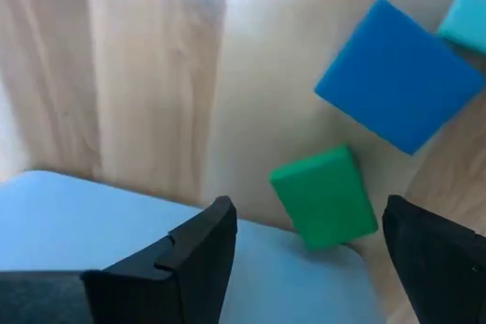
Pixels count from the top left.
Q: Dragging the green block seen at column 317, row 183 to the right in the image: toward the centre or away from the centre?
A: away from the centre
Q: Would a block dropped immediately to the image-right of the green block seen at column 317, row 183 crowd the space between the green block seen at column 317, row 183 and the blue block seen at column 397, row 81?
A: yes
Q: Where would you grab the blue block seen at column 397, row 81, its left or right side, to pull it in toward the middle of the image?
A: left
